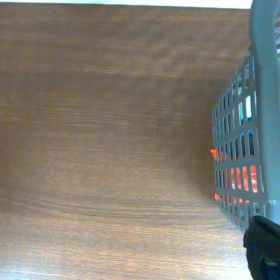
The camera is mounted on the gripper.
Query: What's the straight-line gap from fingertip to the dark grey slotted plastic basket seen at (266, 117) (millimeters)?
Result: 152 millimeters.
